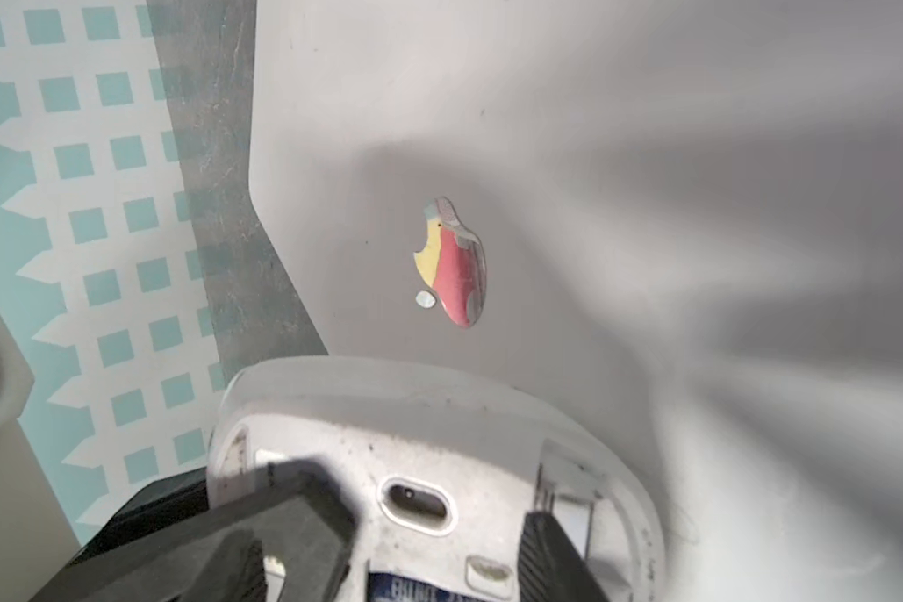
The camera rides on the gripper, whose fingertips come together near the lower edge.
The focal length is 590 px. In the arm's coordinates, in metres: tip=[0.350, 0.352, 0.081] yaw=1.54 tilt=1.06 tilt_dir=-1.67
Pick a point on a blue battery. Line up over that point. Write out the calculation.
Blue battery: pixel (397, 598)
Spot straight below the gripper: (547, 492)
Offset right in the picture ~ -0.016 m
Offset up in the picture ~ -0.032 m
Picture right, in the arm's axes = (cos(yaw), sin(yaw)) = (cos(1.54), sin(1.54)) = (0.031, 1.000)
Picture up, in the arm's axes = (-sin(yaw), cos(yaw)) = (-1.000, 0.031)
Move = offset right * picture right + offset up * picture up = -0.016 * (0.031, 1.000) + (-0.032) * (-1.000, 0.031) = (0.032, -0.017) m
Target = tip + move = (0.350, 0.352) + (0.032, -0.017) = (0.382, 0.335) m
Length of the move = sqrt(0.032**2 + (-0.017)**2) = 0.036 m
Lined up already (within 0.02 m)? 0.036 >= 0.02, so no
